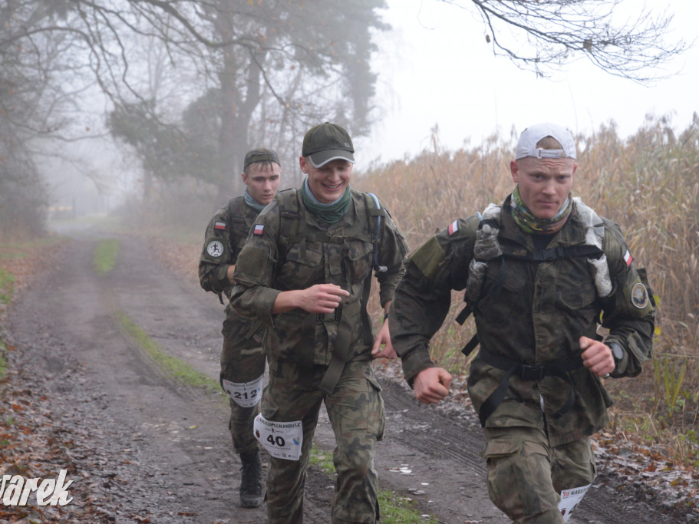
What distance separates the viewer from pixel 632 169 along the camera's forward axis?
8769 mm

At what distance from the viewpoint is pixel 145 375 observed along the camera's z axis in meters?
8.93

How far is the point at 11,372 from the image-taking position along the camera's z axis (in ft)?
28.0

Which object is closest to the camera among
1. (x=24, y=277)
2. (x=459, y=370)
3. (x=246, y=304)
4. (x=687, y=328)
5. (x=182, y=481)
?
(x=246, y=304)

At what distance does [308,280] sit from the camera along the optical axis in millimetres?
3664

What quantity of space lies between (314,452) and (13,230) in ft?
85.0

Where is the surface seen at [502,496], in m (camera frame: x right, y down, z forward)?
(0.61, 0.93, 2.62)

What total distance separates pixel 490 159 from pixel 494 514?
726 cm

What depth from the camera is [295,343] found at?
3.62 metres

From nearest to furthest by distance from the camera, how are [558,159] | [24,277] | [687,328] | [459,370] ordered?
[558,159]
[687,328]
[459,370]
[24,277]

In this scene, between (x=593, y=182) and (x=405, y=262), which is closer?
(x=405, y=262)

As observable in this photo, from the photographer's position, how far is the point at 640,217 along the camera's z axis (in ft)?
25.0

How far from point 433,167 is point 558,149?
9028mm

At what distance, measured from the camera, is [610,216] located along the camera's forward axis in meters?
8.22

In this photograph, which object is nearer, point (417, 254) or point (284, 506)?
point (417, 254)

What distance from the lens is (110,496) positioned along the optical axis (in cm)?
495

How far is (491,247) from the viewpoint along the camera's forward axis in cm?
281

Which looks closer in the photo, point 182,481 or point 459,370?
point 182,481

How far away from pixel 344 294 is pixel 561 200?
110cm

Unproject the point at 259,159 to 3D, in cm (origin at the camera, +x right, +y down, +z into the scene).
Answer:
(-69, -79, 507)

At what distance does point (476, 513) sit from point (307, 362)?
6.32ft

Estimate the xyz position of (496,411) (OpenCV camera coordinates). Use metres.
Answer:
(0.62, 0.63, 2.78)

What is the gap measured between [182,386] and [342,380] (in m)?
5.28
